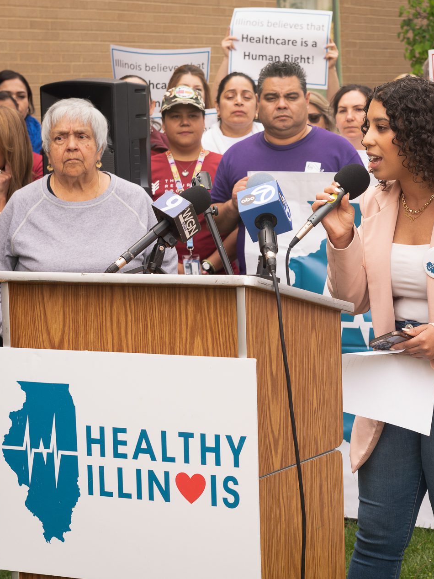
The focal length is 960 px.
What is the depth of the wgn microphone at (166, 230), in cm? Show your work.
Edges: (104, 272), (206, 189)
Real size across the view ~ 38.3 cm
Apparent size = sqrt((206 - 104)**2 + (272 - 189)**2) = 132 px
Depth = focal length * real size / apparent size = 960 * 38.3 / 132 = 278.5 cm
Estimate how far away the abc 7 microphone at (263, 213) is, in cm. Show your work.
Edges: (243, 189), (274, 271)
Real size across the view ~ 24.6 cm
Apparent size = sqrt((274 - 243)**2 + (271 - 189)**2) = 88 px
Depth = focal length * real size / apparent size = 960 * 24.6 / 88 = 268.4 cm
